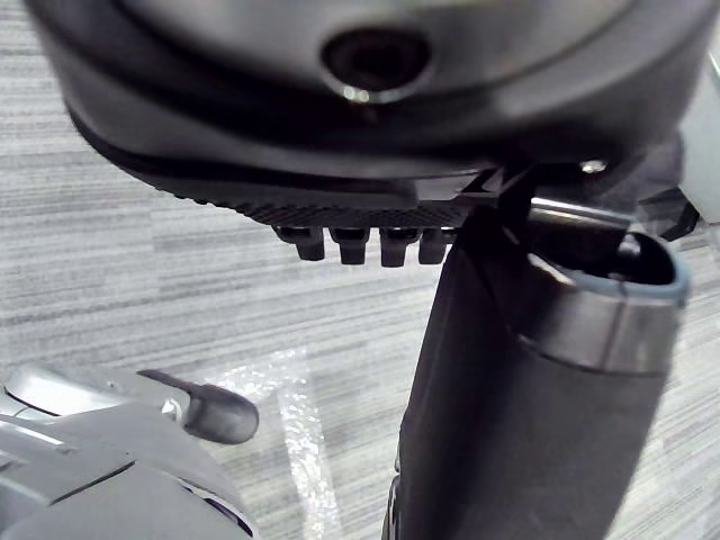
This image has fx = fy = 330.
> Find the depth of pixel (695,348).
Approx. 102 cm
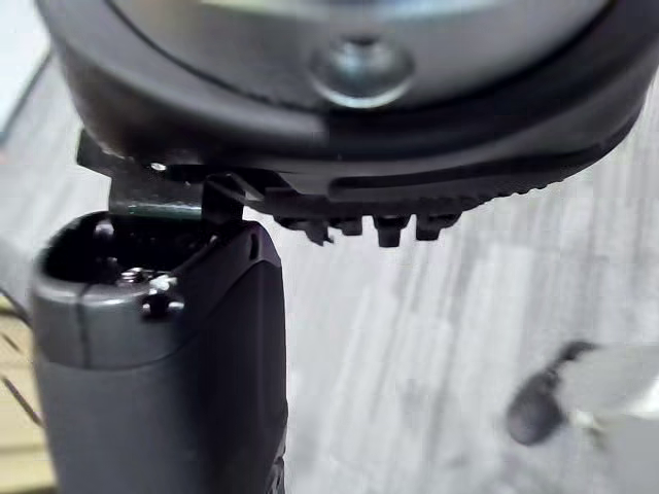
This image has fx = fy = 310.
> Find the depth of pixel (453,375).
Approx. 58 cm
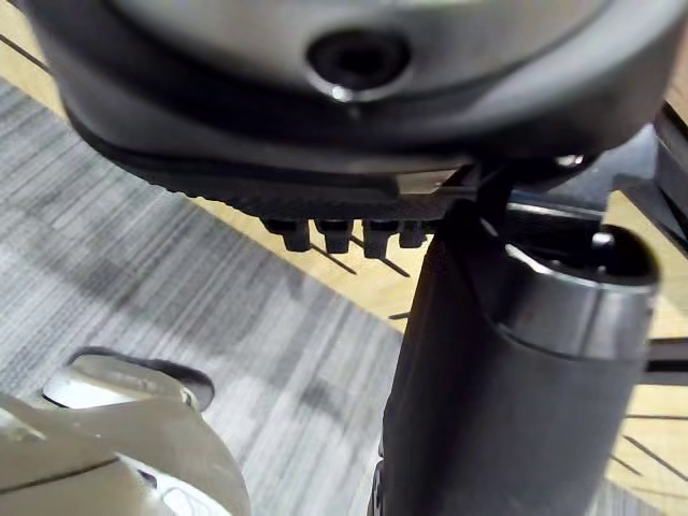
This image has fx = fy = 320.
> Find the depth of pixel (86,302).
Approx. 50 cm
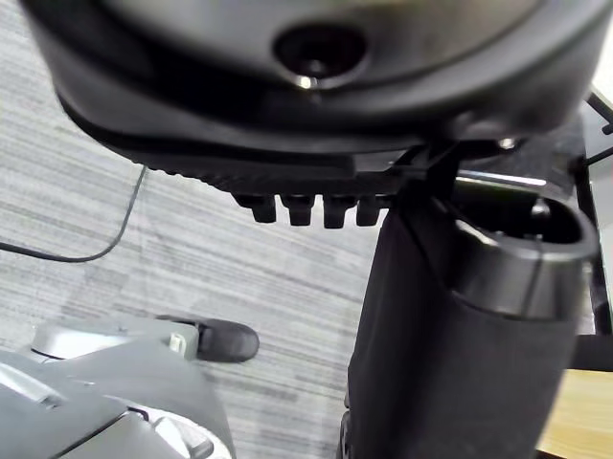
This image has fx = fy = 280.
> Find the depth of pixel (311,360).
Approx. 60 cm
